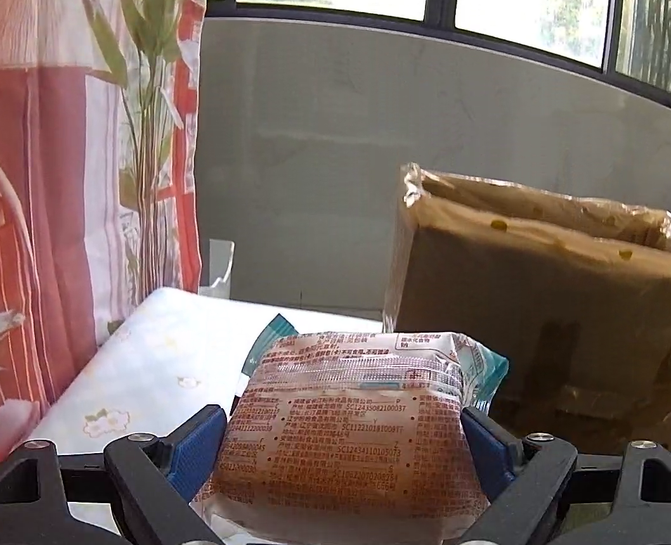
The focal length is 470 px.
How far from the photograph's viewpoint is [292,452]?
123 mm

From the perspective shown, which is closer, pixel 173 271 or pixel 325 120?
pixel 173 271

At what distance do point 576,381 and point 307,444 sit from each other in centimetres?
26.4

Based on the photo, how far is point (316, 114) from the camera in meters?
1.491

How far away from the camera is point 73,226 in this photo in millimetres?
472

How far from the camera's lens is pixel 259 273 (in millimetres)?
1704

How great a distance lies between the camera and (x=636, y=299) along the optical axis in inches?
10.97

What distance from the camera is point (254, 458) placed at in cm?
12.3

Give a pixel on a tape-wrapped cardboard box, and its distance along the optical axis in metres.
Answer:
[571,329], 0.296 metres

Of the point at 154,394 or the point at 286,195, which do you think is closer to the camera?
the point at 154,394

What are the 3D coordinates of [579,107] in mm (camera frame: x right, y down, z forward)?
(907, -630, 1531)

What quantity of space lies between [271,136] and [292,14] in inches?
17.58

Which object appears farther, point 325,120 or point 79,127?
point 325,120

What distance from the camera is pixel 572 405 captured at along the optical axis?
0.314 metres

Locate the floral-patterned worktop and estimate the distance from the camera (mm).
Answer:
(146, 374), 463 mm

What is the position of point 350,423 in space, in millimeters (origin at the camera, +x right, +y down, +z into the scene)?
(4, 42, 127)

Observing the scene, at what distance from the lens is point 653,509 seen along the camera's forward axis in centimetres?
5.9

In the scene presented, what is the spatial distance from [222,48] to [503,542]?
5.169 ft

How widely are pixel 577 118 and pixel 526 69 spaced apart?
28.0cm
